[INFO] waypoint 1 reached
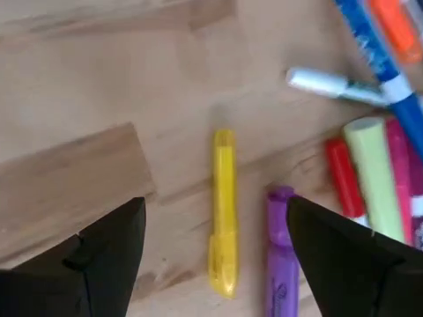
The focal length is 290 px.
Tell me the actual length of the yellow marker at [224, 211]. About 8.9 cm.
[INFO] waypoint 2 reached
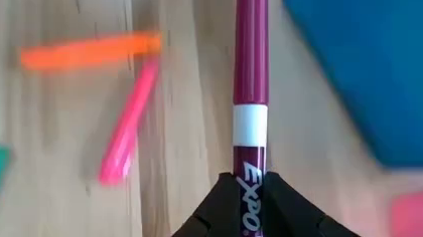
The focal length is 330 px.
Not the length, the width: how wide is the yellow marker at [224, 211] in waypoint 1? About 1.3 cm.
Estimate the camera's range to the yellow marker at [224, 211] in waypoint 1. About 14.5 cm.
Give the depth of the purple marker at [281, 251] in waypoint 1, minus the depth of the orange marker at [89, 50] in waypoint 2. -6.0 cm.
